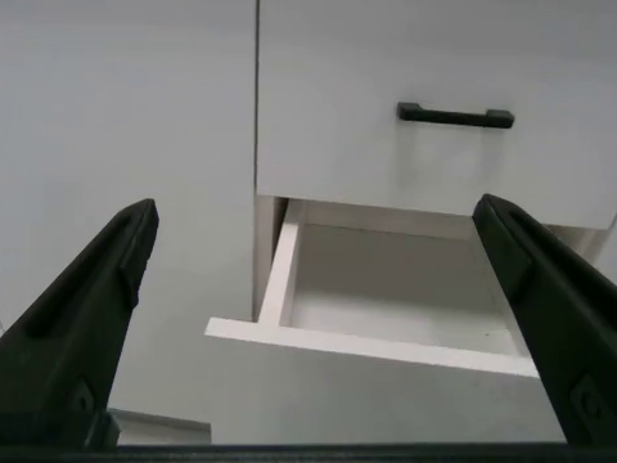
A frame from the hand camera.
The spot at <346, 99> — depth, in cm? 38.1 centimetres
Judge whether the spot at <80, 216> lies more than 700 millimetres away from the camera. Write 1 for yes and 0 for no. 0
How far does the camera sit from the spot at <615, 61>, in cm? 35.0 centimetres
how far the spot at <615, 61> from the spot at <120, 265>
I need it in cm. 41.3 centimetres
